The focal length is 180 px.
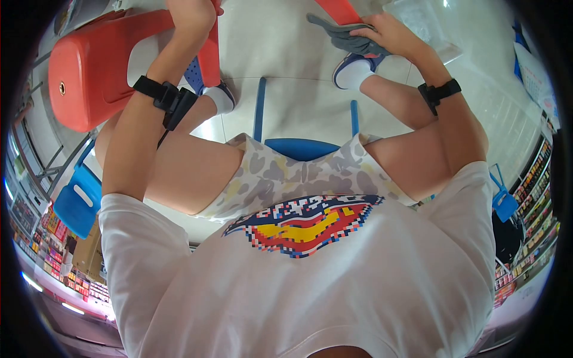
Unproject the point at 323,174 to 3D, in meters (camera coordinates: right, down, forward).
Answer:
(0.080, -0.003, 0.386)

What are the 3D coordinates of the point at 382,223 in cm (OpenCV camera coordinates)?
(12.0, 5.8, 19.9)

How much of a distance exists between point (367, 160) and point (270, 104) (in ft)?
1.59

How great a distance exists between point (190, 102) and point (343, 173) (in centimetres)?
32.3

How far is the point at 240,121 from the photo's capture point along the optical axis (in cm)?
75.5

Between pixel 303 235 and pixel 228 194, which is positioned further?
pixel 228 194

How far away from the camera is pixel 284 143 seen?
45.8 centimetres

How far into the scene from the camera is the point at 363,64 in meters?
0.50

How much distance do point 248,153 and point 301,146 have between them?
14.2cm

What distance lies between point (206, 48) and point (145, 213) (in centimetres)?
29.5

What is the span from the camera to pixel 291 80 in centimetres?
63.3

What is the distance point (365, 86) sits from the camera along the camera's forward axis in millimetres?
482

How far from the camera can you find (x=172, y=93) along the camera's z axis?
0.20 m

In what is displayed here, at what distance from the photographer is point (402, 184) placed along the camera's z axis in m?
0.33

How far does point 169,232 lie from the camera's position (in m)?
0.21

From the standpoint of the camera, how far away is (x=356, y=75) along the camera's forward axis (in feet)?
1.83

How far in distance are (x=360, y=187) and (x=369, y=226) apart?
176 millimetres

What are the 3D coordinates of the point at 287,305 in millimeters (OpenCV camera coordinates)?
(2, 130, 151)

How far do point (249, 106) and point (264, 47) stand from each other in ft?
0.82
